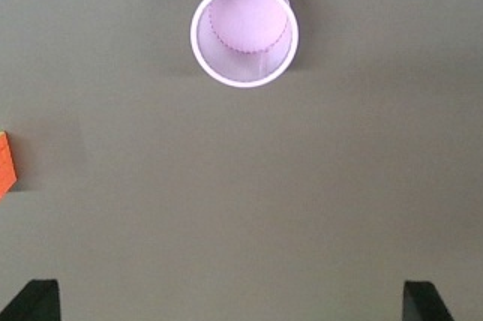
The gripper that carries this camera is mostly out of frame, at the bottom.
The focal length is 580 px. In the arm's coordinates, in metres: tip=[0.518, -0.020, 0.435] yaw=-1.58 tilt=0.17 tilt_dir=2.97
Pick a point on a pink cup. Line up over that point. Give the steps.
Pink cup: at (245, 23)
Spot straight below the gripper: (269, 56)
Error right in the image ~ -0.024 m
Error up in the image ~ 0.027 m
Image right, in the arm's axes = (cos(yaw), sin(yaw)) = (cos(-1.58), sin(-1.58)) = (-0.009, -1.000)
Image up, in the arm's axes = (-sin(yaw), cos(yaw)) = (1.000, -0.009)
Move = error right * image right + error up * image up = -0.024 * (-0.009, -1.000) + 0.027 * (1.000, -0.009) = (0.027, 0.024) m
Goal = tip + move = (0.518, -0.020) + (0.027, 0.024) = (0.545, 0.004) m
Length of the move = sqrt(0.027**2 + 0.024**2) = 0.036 m
Lined up to begin with (within 0.02 m)? 0.036 >= 0.02, so no
